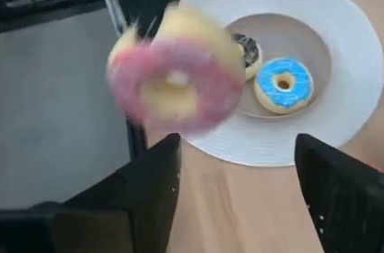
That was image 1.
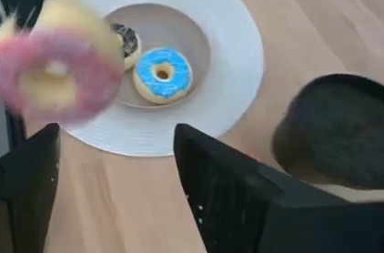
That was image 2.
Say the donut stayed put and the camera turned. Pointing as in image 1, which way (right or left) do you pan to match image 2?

right

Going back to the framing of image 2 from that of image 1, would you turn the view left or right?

right

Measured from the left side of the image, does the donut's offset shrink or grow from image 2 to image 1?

grow

